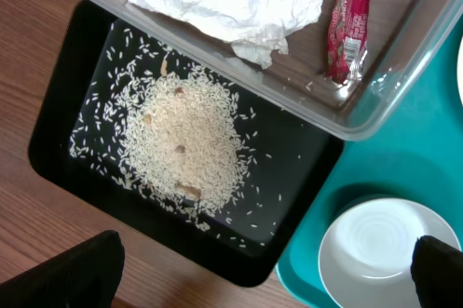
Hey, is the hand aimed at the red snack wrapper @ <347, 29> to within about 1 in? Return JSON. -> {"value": false}
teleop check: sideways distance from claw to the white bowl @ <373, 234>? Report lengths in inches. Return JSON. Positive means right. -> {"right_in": 4.0}
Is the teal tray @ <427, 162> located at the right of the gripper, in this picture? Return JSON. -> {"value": true}
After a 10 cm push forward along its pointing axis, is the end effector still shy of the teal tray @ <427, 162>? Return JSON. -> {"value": true}
